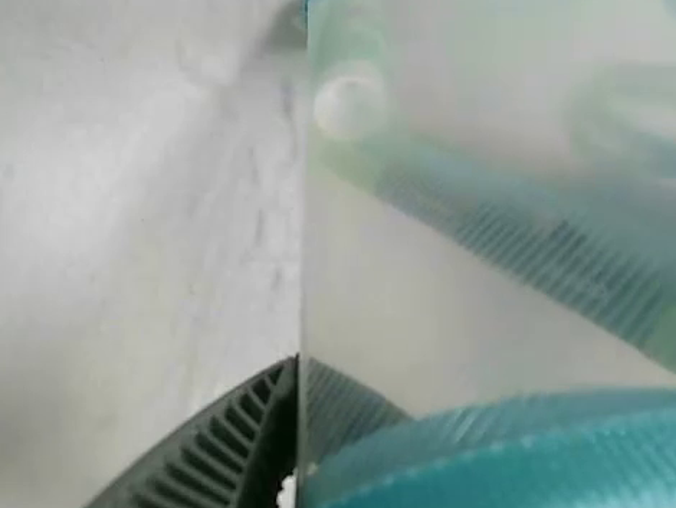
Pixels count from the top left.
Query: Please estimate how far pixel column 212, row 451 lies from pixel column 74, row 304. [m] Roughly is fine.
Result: About 0.18 metres.
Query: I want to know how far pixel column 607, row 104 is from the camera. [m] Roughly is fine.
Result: About 0.22 metres.
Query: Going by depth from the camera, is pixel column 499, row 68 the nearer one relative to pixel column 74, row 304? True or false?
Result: True.
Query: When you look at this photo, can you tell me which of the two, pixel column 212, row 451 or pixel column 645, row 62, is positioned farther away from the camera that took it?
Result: Pixel column 645, row 62.
